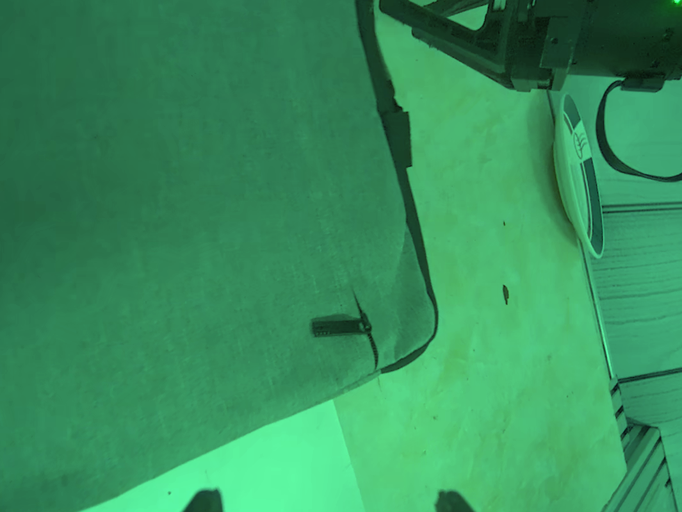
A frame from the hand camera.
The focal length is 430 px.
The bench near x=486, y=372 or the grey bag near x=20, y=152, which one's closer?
grey bag
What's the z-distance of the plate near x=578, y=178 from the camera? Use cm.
49.6
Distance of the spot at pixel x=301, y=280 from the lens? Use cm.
22.0
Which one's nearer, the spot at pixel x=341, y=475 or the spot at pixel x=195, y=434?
spot at pixel x=195, y=434
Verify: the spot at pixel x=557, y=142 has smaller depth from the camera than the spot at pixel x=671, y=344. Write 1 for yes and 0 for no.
1
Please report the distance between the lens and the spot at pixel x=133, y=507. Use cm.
20.1
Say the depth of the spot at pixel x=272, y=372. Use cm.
20.3
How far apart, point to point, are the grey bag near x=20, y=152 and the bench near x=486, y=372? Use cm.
37.6
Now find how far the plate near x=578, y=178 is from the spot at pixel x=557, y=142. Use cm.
4.6
